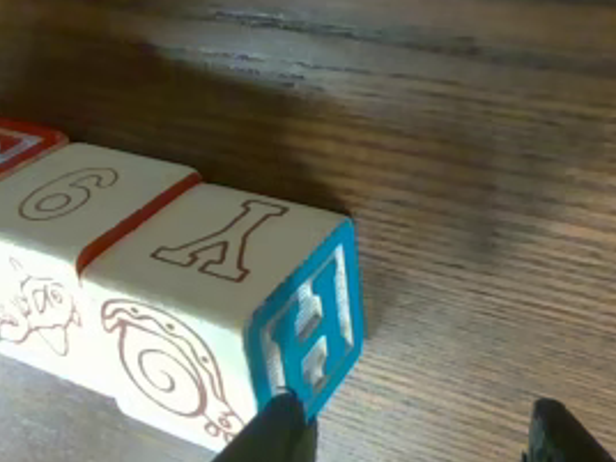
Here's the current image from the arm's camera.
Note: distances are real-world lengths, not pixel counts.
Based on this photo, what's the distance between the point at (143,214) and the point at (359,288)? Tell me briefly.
About 1.5 inches, straight-line.
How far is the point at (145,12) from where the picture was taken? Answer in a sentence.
I'd say 5.0 inches.
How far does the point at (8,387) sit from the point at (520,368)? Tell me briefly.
About 6.4 inches.
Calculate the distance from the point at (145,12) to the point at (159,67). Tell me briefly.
Best guess: 0.4 inches.
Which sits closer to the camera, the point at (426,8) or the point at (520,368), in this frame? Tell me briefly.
Should be the point at (426,8).
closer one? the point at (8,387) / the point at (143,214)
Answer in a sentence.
The point at (143,214) is nearer the lens.
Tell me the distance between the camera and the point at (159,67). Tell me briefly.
Maybe 5.2 inches.
